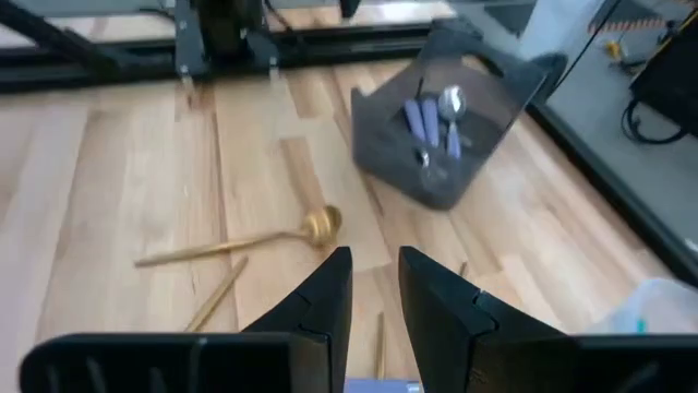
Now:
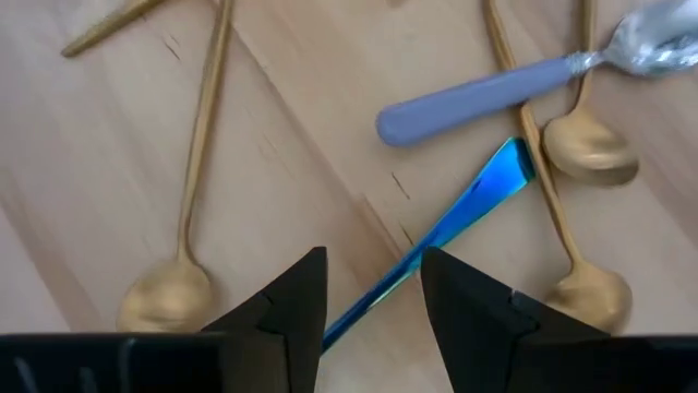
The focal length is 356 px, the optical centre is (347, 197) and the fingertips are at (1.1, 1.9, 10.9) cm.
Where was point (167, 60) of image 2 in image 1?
[187, 290]
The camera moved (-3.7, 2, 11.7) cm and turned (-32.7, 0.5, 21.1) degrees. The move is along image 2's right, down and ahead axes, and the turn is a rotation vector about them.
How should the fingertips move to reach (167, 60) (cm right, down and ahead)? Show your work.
Same point in image 1: (187, 290)
Lens distortion: small
With the camera's turn undone = (187, 290) rotated by (32.7, -0.5, -21.1) degrees = (194, 138)
Parallax in y = 138 - 60 = 78 px
Pixels from centre = 138 - 197 = -59 px
Depth = (focal length * move down - pixels from centre * move ahead) / parallax = (356 * 2 - (-59) * 11.7) / 78 = (712 - (-690.3)) / 78 = 1402.3 / 78 = 18.0 cm
Right of the camera = (x - centre x) * depth / focal length = (167 - 347) * 18.0 / 356 = -9.1 cm
Down from the camera = (y - centre y) * depth / focal length = (60 - 197) * 18.0 / 356 = -6.9 cm
From the fingertips = (right, down, depth) - fingertips = (-9.1, -6.9, 18.0) - (1.1, 1.9, 10.9) = (-10.2, -8.8, 7.1) cm
If I closed now, would that point be between the fingertips? no
